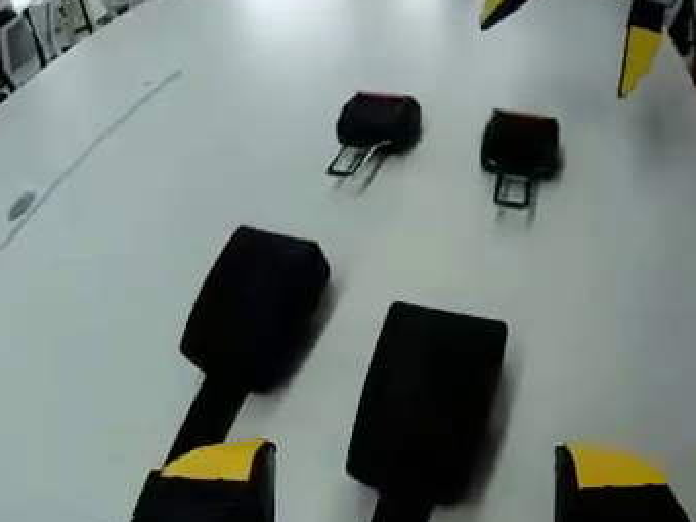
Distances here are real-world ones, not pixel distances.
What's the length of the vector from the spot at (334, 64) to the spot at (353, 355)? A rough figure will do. Straight line: 31 centimeters.
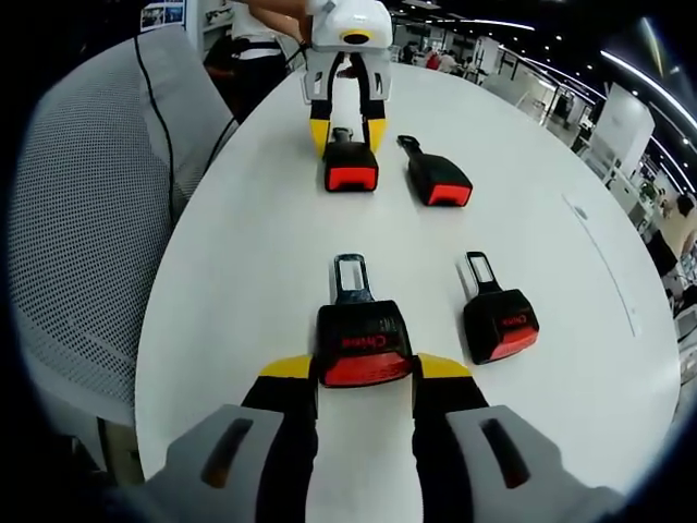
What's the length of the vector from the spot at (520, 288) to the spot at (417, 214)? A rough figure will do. Straight line: 12 centimeters.
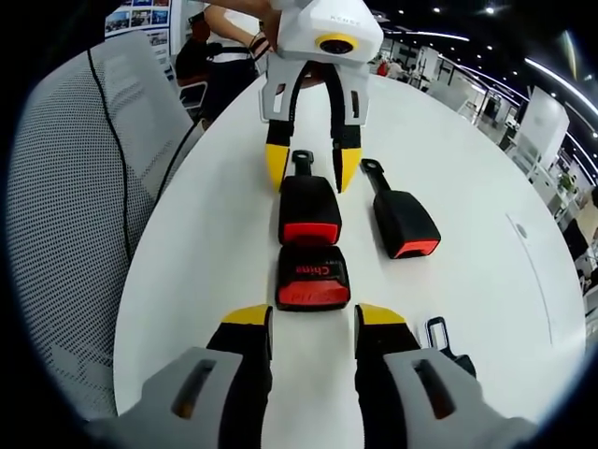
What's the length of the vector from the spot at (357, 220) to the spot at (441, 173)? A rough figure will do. Straight line: 24 centimeters.
